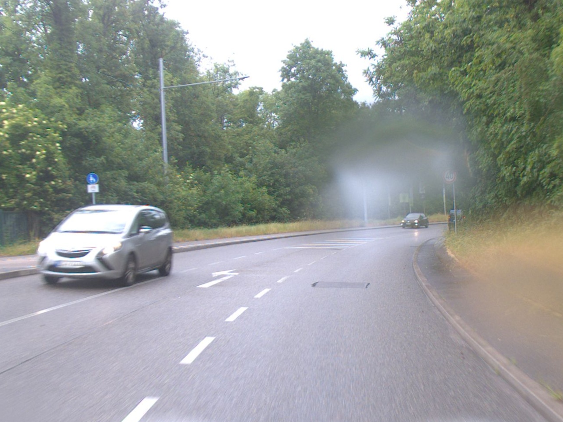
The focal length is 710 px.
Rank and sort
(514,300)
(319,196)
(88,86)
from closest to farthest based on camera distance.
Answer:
1. (514,300)
2. (88,86)
3. (319,196)

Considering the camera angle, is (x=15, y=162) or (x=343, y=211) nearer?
(x=15, y=162)

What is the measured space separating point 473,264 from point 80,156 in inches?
831

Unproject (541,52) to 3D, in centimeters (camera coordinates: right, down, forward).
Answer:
(571, -332, 1543)

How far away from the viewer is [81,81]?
4098 cm

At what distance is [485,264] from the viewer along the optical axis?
1562 cm

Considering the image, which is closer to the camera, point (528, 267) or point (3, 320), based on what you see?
point (3, 320)

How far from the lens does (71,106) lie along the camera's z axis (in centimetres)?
3359

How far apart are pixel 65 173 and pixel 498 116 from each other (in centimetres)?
1905

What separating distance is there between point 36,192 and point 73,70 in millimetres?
10975

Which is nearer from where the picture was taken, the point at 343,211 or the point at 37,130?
the point at 37,130

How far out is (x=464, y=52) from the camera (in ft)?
70.3

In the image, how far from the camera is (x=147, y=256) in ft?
52.3

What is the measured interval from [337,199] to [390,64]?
170ft

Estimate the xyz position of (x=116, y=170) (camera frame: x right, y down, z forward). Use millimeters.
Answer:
(-8203, -1934, 36019)

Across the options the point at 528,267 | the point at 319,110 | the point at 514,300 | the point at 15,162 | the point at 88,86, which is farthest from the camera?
the point at 319,110

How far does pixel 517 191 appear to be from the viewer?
2262cm

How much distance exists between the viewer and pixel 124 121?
44495 millimetres

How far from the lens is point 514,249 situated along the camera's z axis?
51.7ft

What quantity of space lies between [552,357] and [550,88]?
6.68 m

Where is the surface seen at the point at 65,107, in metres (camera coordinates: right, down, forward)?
(-9.38, -4.29, 31.52)

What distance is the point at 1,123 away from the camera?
97.6 feet

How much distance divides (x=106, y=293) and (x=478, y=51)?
992 cm
